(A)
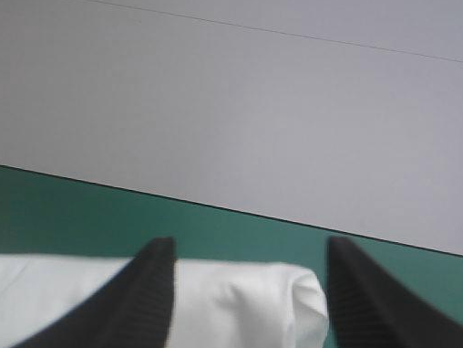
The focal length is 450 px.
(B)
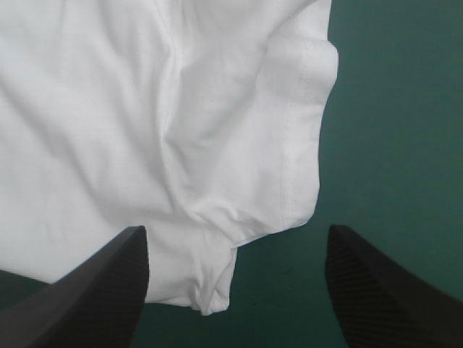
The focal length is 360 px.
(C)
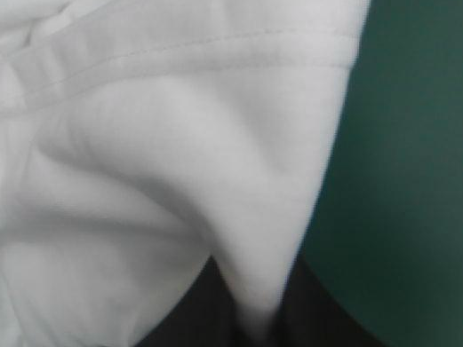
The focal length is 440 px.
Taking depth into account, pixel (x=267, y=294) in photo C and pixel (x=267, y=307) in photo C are 3 mm apart.
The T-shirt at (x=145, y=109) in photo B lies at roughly 232 mm from the camera.
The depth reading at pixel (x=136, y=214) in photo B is 236 mm.
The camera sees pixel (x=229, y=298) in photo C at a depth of 90 mm.
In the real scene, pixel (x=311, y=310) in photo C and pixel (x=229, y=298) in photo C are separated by 17 mm, point to point.
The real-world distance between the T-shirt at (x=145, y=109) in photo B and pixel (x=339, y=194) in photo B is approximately 139 mm.
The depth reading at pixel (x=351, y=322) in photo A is 100 mm.
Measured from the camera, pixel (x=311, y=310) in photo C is 84 mm away.
